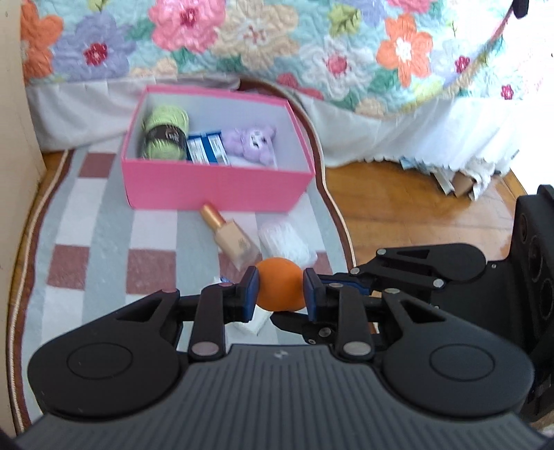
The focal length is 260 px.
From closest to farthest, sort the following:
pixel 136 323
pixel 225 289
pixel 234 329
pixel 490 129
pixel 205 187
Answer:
pixel 136 323 < pixel 225 289 < pixel 234 329 < pixel 205 187 < pixel 490 129

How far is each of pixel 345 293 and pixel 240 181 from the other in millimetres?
293

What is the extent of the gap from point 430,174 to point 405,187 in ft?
0.731

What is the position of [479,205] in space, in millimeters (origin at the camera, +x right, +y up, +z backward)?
(898, 34, -907)

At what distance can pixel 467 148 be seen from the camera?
1.805ft

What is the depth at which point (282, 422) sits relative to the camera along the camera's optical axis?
0.036 m

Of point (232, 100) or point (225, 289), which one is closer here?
point (225, 289)

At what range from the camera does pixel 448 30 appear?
15.20 inches

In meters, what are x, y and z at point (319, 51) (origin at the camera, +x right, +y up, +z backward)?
(0.073, 0.295, -0.403)

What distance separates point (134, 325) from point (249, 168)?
0.989 feet

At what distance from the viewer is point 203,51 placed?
1.337 ft

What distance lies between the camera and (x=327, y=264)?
17.02 inches

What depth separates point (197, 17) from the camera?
0.353 metres

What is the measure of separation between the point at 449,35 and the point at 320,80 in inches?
14.00

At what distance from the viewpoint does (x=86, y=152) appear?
0.390 meters

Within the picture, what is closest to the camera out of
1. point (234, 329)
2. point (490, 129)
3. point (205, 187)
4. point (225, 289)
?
point (225, 289)

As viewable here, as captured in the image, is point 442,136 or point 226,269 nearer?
point 226,269

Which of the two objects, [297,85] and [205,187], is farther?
[297,85]

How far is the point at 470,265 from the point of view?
138mm

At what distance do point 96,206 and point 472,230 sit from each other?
106.5 centimetres

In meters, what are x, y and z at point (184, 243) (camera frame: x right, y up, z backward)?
(-0.142, -0.046, -0.365)

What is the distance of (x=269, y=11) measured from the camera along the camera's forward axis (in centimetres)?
33.3

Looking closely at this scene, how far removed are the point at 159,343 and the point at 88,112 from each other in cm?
50.9
